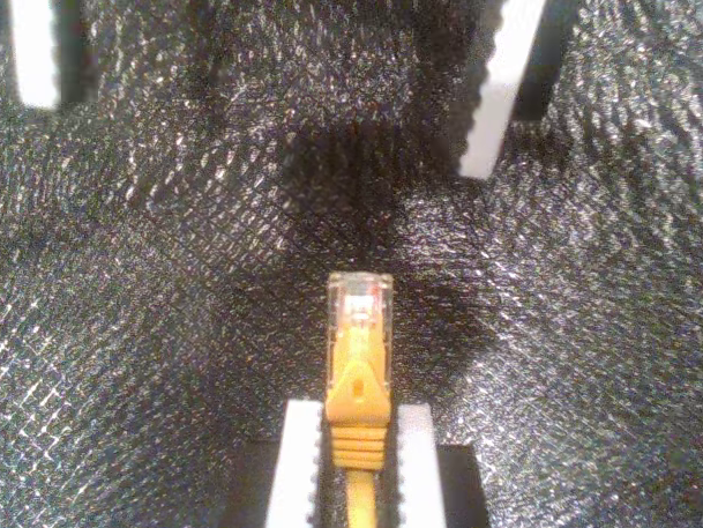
[INFO] point 339,265 depth (millimetres): 351
[INFO] point 161,108 distance from lens (millimetres): 358
[INFO] point 173,500 camera depth (millimetres): 352
[INFO] depth of point 387,39 (millimetres): 351
[INFO] point 409,281 depth estimate (millimetres): 348
[INFO] sensor-to-point 131,99 distance (millimetres): 359
[INFO] distance from camera to point 653,54 (millimetres): 341
[INFO] Distance (point 131,99, point 173,500) (millimetres): 201
